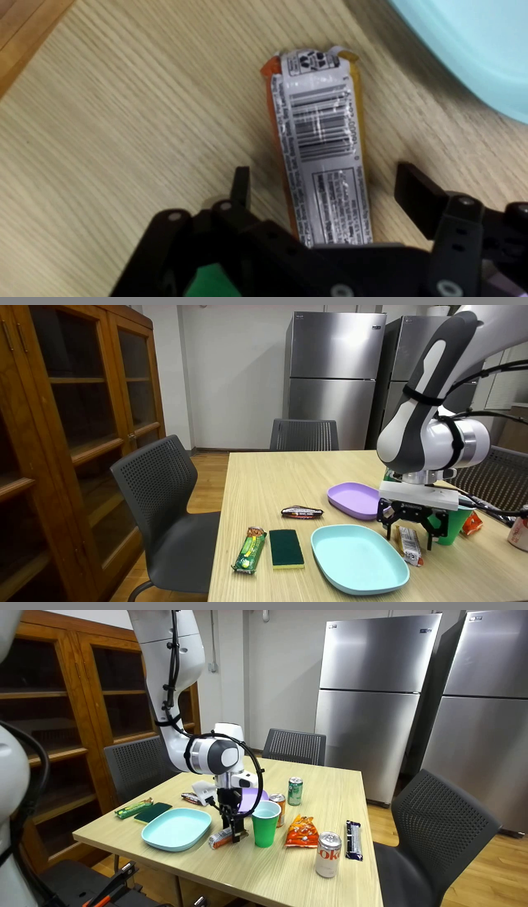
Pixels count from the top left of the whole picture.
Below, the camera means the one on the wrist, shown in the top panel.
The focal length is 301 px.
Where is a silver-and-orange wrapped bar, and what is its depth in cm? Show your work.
Position in the image: (323, 152)
Edge pixels: (279, 150), (363, 144)
Apparent span = sqrt((363 - 279)**2 + (150 - 144)**2) = 84 px
Actual span ~ 3.8 cm
Distance from the camera = focal length * actual span / apparent span = 301 * 3.8 / 84 = 13.6 cm
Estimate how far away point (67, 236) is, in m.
0.20
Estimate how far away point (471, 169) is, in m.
0.16
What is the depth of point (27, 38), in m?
0.16
